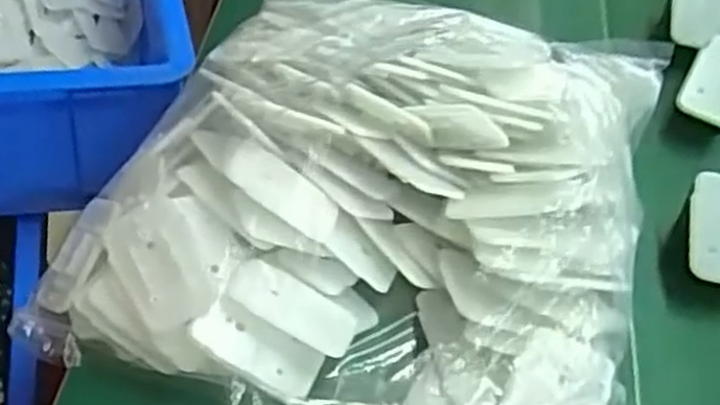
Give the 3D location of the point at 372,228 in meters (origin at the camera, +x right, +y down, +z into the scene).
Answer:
(0.005, 0.016, 0.450)

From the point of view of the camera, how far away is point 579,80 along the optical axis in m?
0.49

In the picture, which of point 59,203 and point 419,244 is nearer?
point 419,244

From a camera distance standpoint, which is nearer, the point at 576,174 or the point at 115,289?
the point at 115,289

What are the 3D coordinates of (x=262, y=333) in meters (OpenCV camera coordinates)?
(-0.050, 0.067, 0.392)

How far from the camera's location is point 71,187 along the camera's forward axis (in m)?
0.59

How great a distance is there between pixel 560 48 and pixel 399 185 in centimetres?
13.4

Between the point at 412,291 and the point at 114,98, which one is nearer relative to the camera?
the point at 412,291

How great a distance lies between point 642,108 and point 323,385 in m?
0.27

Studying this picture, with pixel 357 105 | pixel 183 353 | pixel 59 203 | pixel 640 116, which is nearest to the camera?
pixel 183 353

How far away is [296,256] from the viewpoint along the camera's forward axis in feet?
1.42

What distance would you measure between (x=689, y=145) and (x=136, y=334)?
1.303ft

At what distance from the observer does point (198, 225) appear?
41.8 cm

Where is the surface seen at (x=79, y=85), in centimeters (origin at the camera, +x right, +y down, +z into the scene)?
(-18.9, -7.9, 50.9)

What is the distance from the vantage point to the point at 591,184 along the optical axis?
0.45 meters

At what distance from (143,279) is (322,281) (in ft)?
0.33

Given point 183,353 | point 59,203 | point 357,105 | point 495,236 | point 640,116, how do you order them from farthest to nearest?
point 59,203 > point 640,116 > point 357,105 > point 495,236 > point 183,353

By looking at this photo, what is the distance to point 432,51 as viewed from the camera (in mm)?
474

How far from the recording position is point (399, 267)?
1.466ft

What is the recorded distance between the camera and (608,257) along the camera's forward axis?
0.43 meters

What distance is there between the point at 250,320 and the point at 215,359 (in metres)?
0.03

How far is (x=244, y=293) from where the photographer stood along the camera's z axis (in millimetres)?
391

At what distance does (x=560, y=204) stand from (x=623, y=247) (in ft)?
0.12
